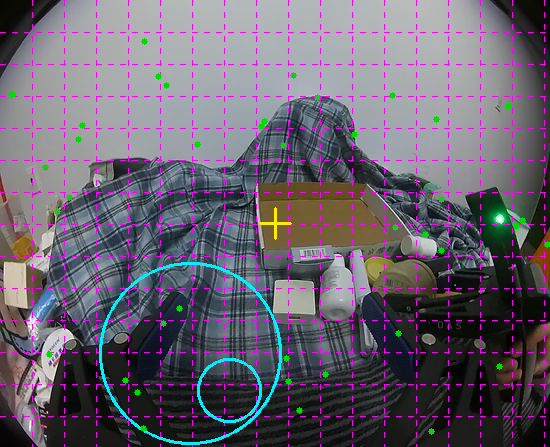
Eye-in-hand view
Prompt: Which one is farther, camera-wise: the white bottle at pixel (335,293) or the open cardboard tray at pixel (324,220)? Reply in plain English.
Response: Of the white bottle at pixel (335,293) and the open cardboard tray at pixel (324,220), the one with the larger depth is the open cardboard tray.

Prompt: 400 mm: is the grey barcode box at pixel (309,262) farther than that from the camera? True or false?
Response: False.

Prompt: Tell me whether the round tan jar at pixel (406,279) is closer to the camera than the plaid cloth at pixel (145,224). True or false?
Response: True.

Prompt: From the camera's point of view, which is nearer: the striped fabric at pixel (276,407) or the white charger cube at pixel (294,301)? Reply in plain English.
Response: Comparing how far the striped fabric at pixel (276,407) and the white charger cube at pixel (294,301) are from the camera, the nearer is the striped fabric.

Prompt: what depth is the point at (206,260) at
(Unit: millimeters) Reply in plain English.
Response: Seen from the camera, the point at (206,260) lies at a depth of 256 mm.

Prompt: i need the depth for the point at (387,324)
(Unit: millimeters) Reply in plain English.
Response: Measured from the camera, the point at (387,324) is 77 mm away.

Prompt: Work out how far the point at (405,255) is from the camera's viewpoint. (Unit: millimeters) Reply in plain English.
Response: The z-distance from the camera to the point at (405,255) is 264 mm.

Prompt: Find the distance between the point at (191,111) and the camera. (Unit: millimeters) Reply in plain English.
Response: Looking through the camera, the point at (191,111) is about 418 mm away.

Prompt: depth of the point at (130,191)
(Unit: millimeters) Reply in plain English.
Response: The point at (130,191) lies at roughly 301 mm from the camera.

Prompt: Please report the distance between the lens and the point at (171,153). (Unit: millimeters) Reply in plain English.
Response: Along the camera's viewing axis, the point at (171,153) is 464 mm out.

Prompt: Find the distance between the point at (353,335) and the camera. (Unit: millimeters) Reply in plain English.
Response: The range from the camera to the point at (353,335) is 198 mm.

